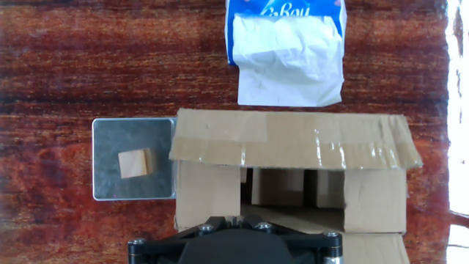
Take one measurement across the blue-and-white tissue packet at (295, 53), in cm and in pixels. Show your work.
Real span ≈ 14.1 cm
Edge pixels: (227, 53), (343, 53)
Span in pixels = 343 - 227 = 116 px
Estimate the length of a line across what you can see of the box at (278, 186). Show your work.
Real span ≈ 21.2 cm
Edge pixels: (177, 184), (406, 190)
Span in pixels = √((406 - 177)² + (190 - 184)²) = 229 px
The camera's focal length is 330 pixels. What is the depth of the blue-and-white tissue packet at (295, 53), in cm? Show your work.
Distance = focal length × real span / span in pixels = 330 × 14.1 / 116 = 40.1 cm
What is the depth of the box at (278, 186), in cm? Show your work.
Distance = focal length × real span / span in pixels = 330 × 21.2 / 229 = 30.6 cm
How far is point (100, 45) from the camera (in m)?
0.447
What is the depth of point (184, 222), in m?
0.303
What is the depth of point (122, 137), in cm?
43.1
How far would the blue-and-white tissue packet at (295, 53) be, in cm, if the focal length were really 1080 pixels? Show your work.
Distance = focal length × real span / span in pixels = 1080 × 14.1 / 116 = 131.3 cm
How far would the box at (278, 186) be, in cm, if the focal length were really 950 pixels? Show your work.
Distance = focal length × real span / span in pixels = 950 × 21.2 / 229 = 87.9 cm
